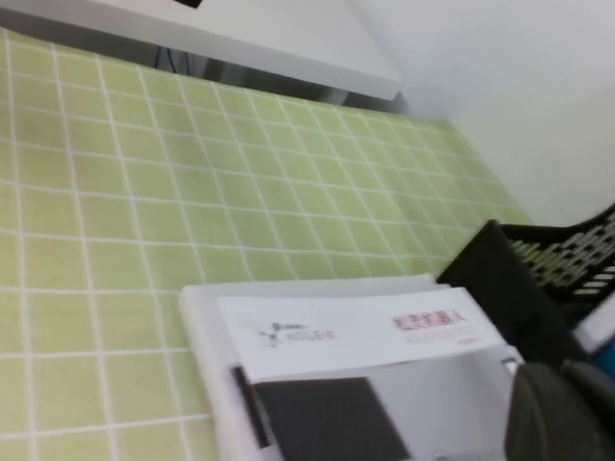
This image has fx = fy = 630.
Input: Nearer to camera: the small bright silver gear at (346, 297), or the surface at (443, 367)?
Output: Not in view
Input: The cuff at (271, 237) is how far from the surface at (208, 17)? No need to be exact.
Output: Not in the image
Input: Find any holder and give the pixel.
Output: (498, 280)
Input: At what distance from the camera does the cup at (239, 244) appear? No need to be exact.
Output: Not found
